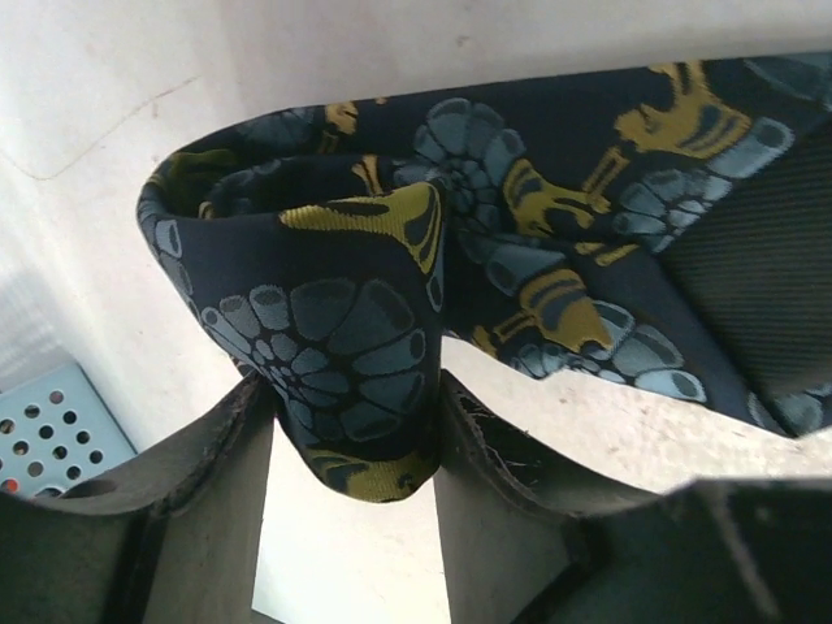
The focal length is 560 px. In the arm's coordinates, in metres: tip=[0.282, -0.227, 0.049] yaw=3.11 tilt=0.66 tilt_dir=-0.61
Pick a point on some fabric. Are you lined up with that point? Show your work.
Fabric: at (368, 226)
Going straight down, the gripper lands at: (417, 319)
Offset right in the image ≈ 0.019 m, after correcting for the viewing angle (in raw pixels, the point is left of the landing spot)
Offset up in the image ≈ 0.057 m
Image right, in the arm's axes = (cos(yaw), sin(yaw)) = (cos(3.11), sin(3.11)) = (-1.000, 0.032)
Image up, in the arm's axes = (-sin(yaw), cos(yaw)) = (-0.032, -1.000)
Move = offset right × image right + offset up × image up = 0.019 × (-1.000, 0.032) + 0.057 × (-0.032, -1.000) = (-0.021, -0.056) m
Target = tip + move = (0.282, -0.227) + (-0.021, -0.056) = (0.261, -0.283) m
Distance to move = √((-0.021)² + (-0.056)²) = 0.060 m
Lined up (within 0.02 m)? 0.060 ≥ 0.02, so no
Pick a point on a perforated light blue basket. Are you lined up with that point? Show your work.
Perforated light blue basket: at (39, 438)
Going straight down, the gripper lands at: (417, 319)
Offset right in the image ≈ -0.223 m
Offset up in the image ≈ -0.137 m
Image right, in the arm's axes = (cos(yaw), sin(yaw)) = (cos(3.11), sin(3.11)) = (-1.000, 0.032)
Image up, in the arm's axes = (-sin(yaw), cos(yaw)) = (-0.032, -1.000)
Move = offset right × image right + offset up × image up = -0.223 × (-1.000, 0.032) + (-0.137) × (-0.032, -1.000) = (0.227, 0.130) m
Target = tip + move = (0.282, -0.227) + (0.227, 0.130) = (0.509, -0.097) m
Distance to move = √(0.227² + 0.130²) = 0.262 m
Lined up (within 0.02 m)? 0.262 ≥ 0.02, so no
